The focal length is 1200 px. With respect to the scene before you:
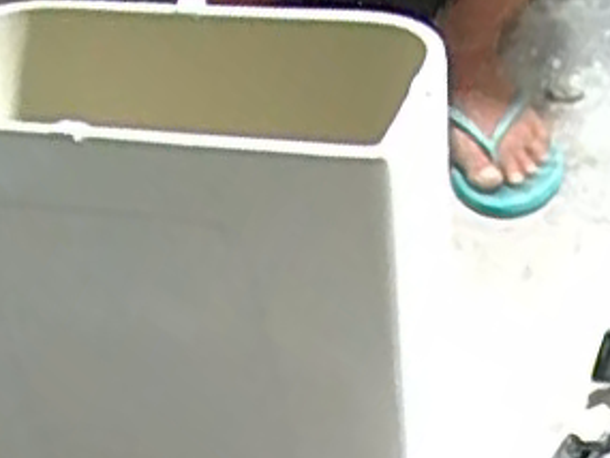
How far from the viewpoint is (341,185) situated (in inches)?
23.95

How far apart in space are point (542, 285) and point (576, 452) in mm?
311

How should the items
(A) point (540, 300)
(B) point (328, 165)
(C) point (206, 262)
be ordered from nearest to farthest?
(B) point (328, 165), (C) point (206, 262), (A) point (540, 300)

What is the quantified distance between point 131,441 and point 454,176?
439 millimetres

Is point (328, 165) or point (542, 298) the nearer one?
point (328, 165)

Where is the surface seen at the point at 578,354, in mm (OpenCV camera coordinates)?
(230, 105, 992)

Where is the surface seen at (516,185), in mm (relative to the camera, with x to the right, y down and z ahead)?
(193, -40, 1091)

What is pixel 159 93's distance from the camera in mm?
810

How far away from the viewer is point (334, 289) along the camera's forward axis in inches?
25.75

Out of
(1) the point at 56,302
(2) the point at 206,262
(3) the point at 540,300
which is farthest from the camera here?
(3) the point at 540,300

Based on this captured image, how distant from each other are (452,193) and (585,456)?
0.39 meters

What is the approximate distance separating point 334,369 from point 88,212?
16.5 cm

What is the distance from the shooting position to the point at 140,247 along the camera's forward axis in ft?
2.25

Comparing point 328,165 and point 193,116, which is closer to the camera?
point 328,165

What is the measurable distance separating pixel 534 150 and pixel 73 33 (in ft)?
1.57

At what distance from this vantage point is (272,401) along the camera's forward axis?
712 millimetres

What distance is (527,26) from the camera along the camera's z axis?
1.32m

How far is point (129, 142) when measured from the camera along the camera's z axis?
0.64 meters

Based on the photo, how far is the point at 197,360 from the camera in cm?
72.0

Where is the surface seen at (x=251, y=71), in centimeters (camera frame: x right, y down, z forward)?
(-3.4, -9.9, 77.5)

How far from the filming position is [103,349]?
75.2 centimetres

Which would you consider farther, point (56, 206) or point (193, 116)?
point (193, 116)

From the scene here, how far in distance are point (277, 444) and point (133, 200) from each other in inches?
7.03
